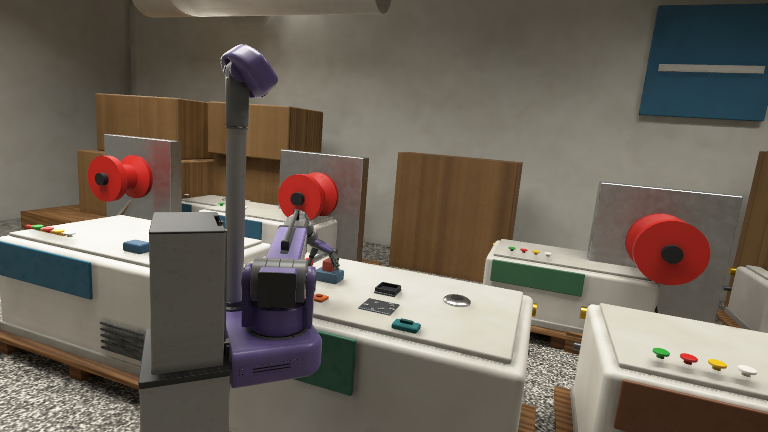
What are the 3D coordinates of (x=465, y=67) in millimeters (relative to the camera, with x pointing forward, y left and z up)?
(5363, -987, 1798)

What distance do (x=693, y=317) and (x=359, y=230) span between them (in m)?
2.774

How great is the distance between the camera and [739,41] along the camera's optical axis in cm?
435.5

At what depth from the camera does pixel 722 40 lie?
4.400m

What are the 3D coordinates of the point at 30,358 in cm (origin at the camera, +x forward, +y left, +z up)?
(264.2, 210.8, -85.0)

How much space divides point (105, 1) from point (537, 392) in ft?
25.353

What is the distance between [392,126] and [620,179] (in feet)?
9.100

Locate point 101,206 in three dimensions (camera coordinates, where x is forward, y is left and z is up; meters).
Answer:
(5.448, 3.475, 0.117)

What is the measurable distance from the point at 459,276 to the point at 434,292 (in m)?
2.853

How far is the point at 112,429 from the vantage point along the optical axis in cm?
210.3

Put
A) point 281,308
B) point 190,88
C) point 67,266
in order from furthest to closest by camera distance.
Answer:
point 190,88
point 67,266
point 281,308

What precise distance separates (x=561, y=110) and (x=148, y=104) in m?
4.773

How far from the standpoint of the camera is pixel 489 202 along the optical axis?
4.605m

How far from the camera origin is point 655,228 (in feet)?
9.710

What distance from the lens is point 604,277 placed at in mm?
3172

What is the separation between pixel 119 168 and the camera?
417.6 cm

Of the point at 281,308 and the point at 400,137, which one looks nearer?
the point at 281,308

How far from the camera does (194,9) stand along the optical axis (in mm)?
5586

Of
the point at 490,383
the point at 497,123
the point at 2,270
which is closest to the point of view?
the point at 490,383

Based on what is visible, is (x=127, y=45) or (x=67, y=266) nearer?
(x=67, y=266)

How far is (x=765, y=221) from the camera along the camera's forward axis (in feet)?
12.693

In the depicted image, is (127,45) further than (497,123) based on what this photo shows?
Yes

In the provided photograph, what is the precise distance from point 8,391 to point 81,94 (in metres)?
5.526
